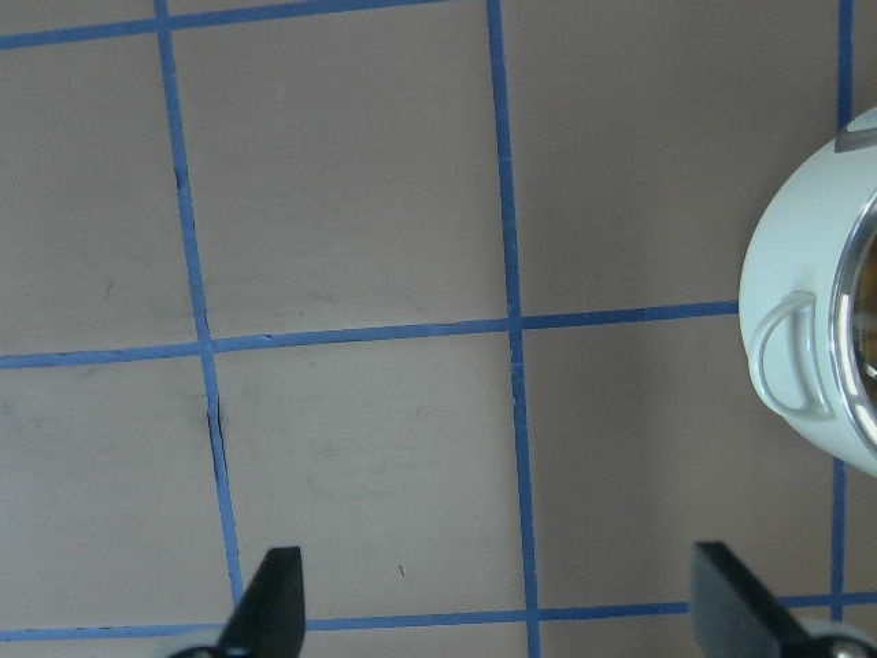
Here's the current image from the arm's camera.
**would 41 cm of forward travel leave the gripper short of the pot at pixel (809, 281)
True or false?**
False

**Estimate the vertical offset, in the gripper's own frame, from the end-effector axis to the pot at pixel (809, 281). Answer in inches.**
Up 2.5 in

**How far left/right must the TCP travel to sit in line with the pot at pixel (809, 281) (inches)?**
Right 7.6 in

